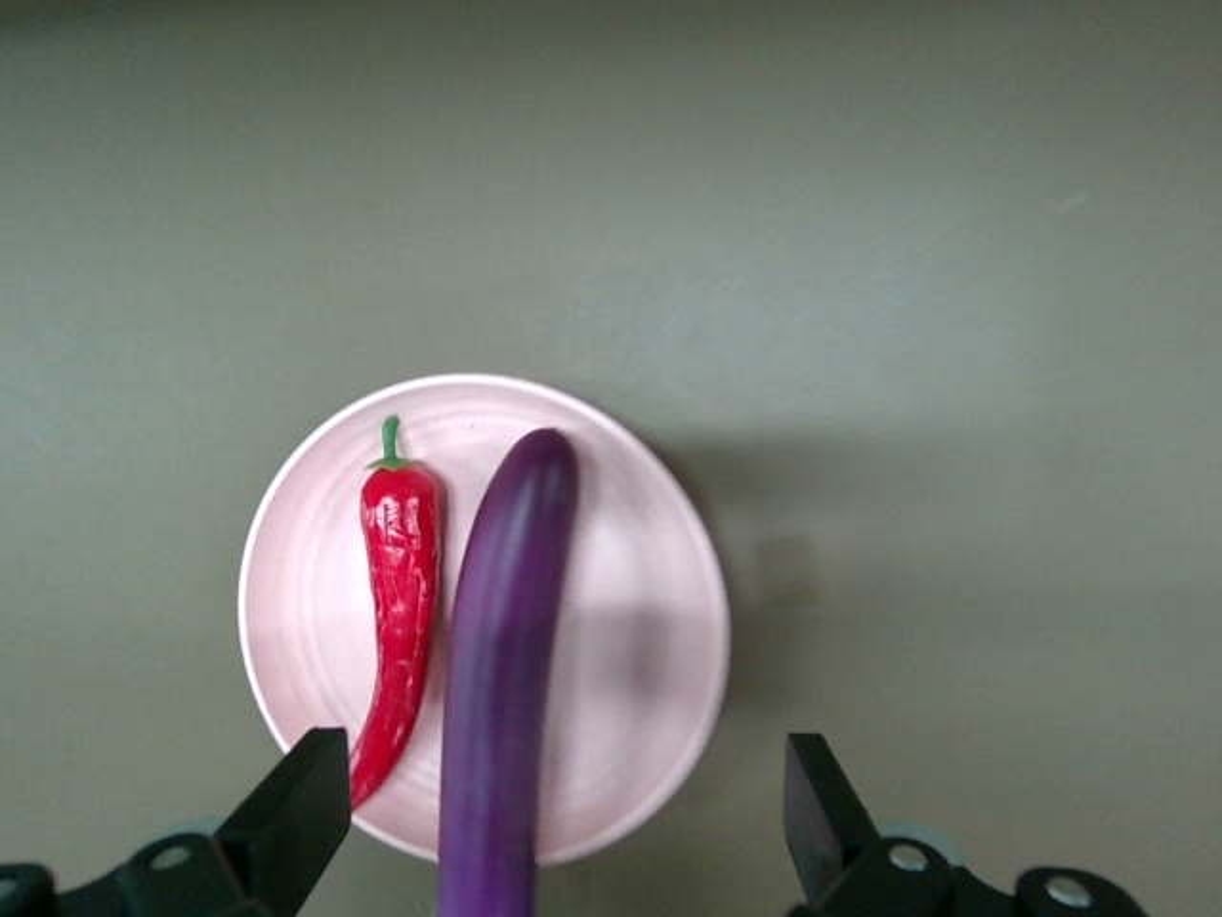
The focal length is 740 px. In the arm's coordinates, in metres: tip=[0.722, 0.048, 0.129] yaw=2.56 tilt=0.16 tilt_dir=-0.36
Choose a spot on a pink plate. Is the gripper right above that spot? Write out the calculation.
Pink plate: at (642, 639)
Spot straight below the gripper: (641, 584)
Offset right in the picture ≈ 0.000 m
Offset up in the picture ≈ -0.022 m
Picture right, in the arm's axes = (cos(yaw), sin(yaw)) = (cos(2.56), sin(2.56)) = (-0.836, 0.549)
Picture up, in the arm's axes = (-sin(yaw), cos(yaw)) = (-0.549, -0.836)
Move = offset right × picture right + offset up × picture up = 0.000 × (-0.836, 0.549) + (-0.022) × (-0.549, -0.836) = (0.012, 0.018) m
New position = tip + move = (0.722, 0.048) + (0.012, 0.018) = (0.734, 0.066) m
Length of the move = √(0.012² + 0.018²) = 0.022 m
Lined up (within 0.02 m)? 0.022 ≥ 0.02, so no
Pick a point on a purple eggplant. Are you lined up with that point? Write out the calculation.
Purple eggplant: at (510, 577)
Spot straight below the gripper: (641, 584)
Offset right in the picture ≈ -0.043 m
Offset up in the picture ≈ 0.010 m
Picture right, in the arm's axes = (cos(yaw), sin(yaw)) = (cos(2.56), sin(2.56)) = (-0.836, 0.549)
Picture up, in the arm's axes = (-sin(yaw), cos(yaw)) = (-0.549, -0.836)
Move = offset right × picture right + offset up × picture up = -0.043 × (-0.836, 0.549) + 0.010 × (-0.549, -0.836) = (0.030, -0.032) m
New position = tip + move = (0.722, 0.048) + (0.030, -0.032) = (0.752, 0.016) m
Length of the move = √(0.030² + (-0.032)²) = 0.044 m
Lined up (within 0.02 m)? 0.044 ≥ 0.02, so no
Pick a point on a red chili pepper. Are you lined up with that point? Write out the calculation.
Red chili pepper: at (401, 495)
Spot straight below the gripper: (641, 584)
Offset right in the picture ≈ -0.090 m
Offset up in the picture ≈ 0.037 m
Picture right, in the arm's axes = (cos(yaw), sin(yaw)) = (cos(2.56), sin(2.56)) = (-0.836, 0.549)
Picture up, in the arm's axes = (-sin(yaw), cos(yaw)) = (-0.549, -0.836)
Move = offset right × picture right + offset up × picture up = -0.090 × (-0.836, 0.549) + 0.037 × (-0.549, -0.836) = (0.055, -0.080) m
New position = tip + move = (0.722, 0.048) + (0.055, -0.080) = (0.777, -0.032) m
Length of the move = √(0.055² + (-0.080)²) = 0.097 m
Lined up (within 0.02 m)? 0.097 ≥ 0.02, so no
